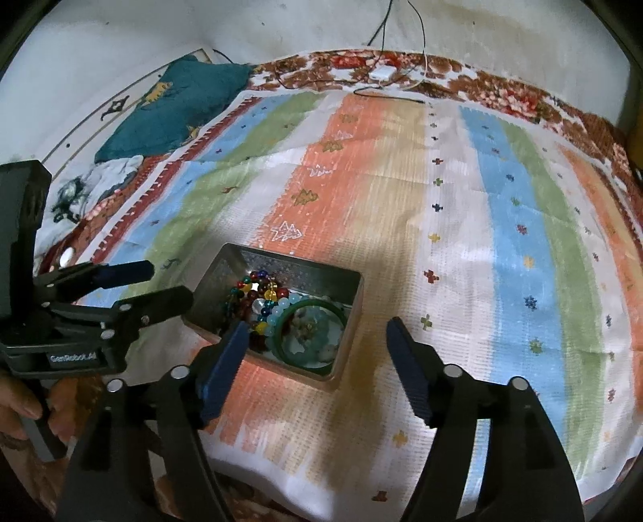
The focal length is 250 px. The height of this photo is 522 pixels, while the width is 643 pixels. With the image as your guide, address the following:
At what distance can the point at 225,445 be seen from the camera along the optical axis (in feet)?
0.548

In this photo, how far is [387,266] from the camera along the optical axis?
0.884 ft

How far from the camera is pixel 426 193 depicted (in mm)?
326

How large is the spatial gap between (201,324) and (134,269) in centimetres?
8.2

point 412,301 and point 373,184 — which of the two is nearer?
point 412,301

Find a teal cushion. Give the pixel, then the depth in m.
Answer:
[173,108], 0.547 m

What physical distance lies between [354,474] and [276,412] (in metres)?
0.089

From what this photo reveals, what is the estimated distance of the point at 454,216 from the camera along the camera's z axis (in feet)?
0.964

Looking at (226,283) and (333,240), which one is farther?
(333,240)

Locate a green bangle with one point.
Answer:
(311, 335)

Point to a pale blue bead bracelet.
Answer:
(281, 311)

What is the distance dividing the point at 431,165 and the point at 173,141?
2.075 ft

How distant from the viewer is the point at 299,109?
55.0cm

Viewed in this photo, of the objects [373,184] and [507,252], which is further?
[373,184]

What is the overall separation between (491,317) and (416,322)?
0.088m

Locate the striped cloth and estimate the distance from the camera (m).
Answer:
[502,224], 0.275 m

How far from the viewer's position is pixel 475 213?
291mm

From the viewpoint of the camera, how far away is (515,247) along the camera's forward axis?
25.4 cm

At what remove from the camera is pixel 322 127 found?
47.4 cm

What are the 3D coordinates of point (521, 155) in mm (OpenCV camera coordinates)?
(438, -234, 369)

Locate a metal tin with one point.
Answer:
(349, 341)

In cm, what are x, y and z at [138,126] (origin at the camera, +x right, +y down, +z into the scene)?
(-57.1, -43.0, 52.9)
